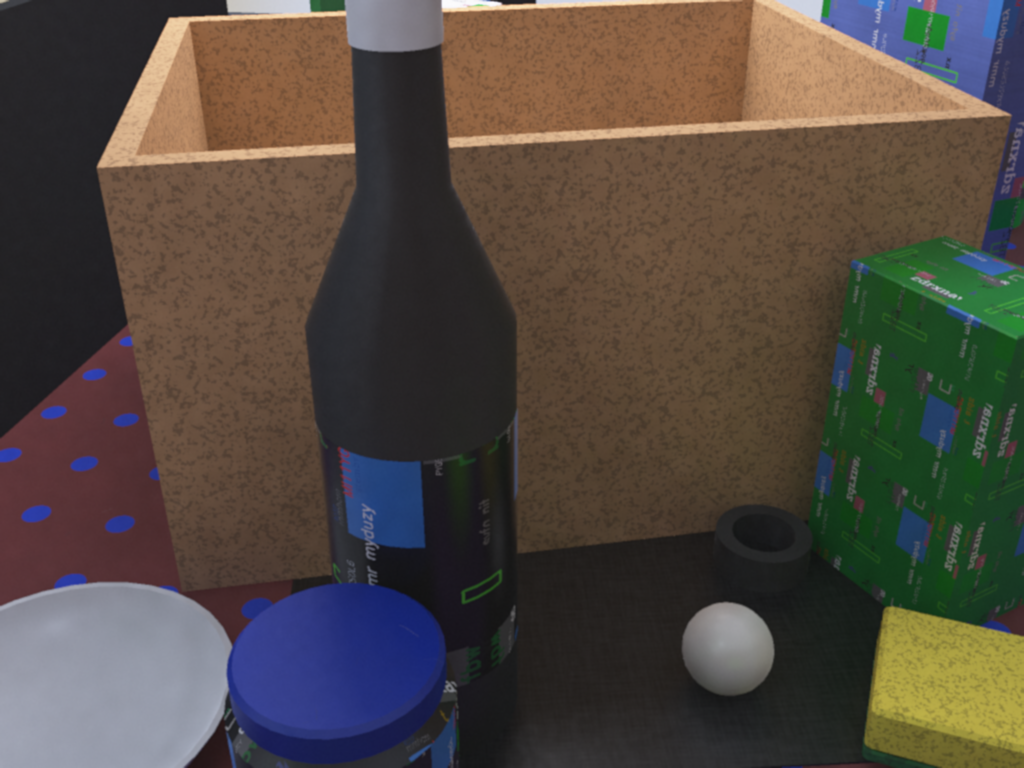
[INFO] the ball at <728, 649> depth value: 45.8 centimeters
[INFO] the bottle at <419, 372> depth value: 35.7 centimeters
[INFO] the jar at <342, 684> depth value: 34.9 centimeters
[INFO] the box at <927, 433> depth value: 47.7 centimeters
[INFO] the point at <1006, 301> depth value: 45.2 centimeters
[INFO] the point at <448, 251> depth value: 35.7 centimeters
